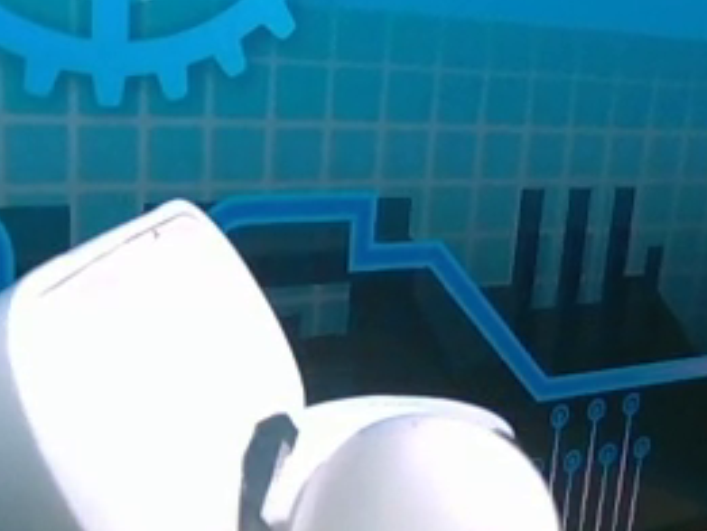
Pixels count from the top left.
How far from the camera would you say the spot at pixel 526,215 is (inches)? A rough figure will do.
28 in.

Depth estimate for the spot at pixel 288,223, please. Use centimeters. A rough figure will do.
63 cm.

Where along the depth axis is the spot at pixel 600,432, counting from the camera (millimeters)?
802 mm.

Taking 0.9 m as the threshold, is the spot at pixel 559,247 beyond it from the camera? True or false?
False.

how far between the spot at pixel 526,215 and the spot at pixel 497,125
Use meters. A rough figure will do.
0.07 m.

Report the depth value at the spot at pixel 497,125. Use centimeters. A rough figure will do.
69 cm.

